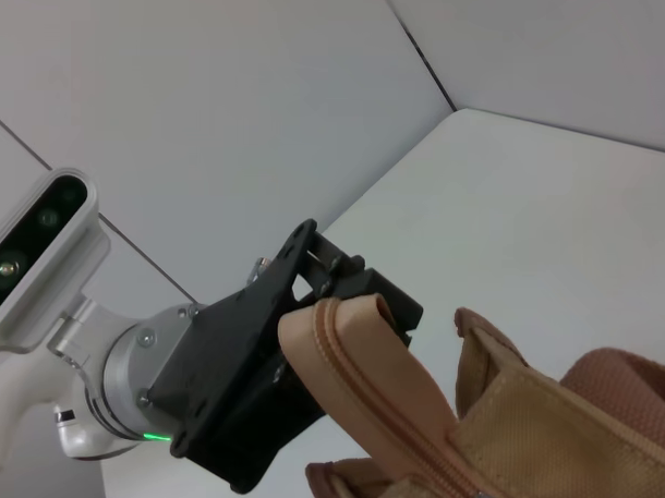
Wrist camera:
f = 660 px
point <273, 318> camera distance: 18.2 centimetres
3D dist point <147, 121> to point <366, 239>: 26.7 centimetres
depth at point <147, 121>: 70.7 centimetres
